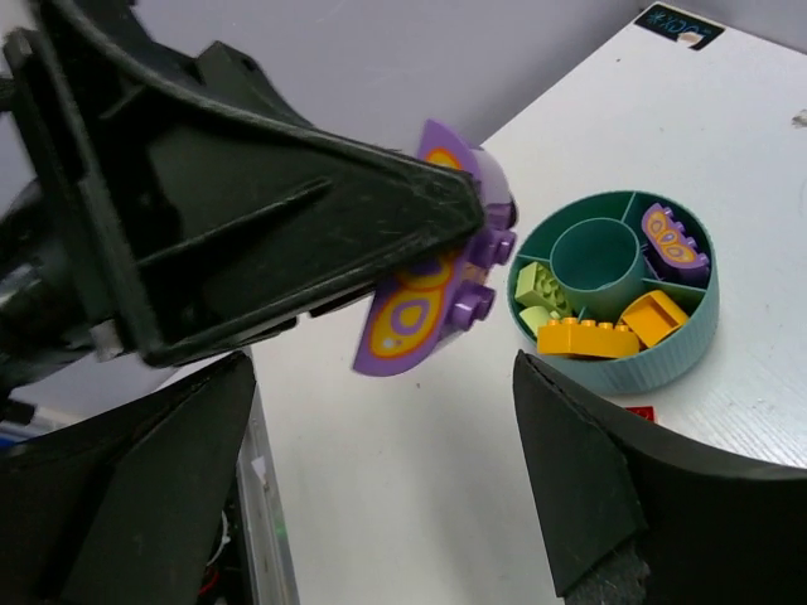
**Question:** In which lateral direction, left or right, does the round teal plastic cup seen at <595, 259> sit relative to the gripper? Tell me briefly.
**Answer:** Easy: right.

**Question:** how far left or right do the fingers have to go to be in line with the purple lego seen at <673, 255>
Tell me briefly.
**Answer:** Probably 7.5 in right.

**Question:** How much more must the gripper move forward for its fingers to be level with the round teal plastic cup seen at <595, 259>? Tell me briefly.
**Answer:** The round teal plastic cup seen at <595, 259>: 7.6 in.

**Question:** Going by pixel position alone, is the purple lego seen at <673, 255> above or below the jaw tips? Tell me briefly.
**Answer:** In the photo, the purple lego seen at <673, 255> is above the jaw tips.

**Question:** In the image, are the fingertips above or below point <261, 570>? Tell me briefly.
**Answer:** In the image, the fingertips are above point <261, 570>.

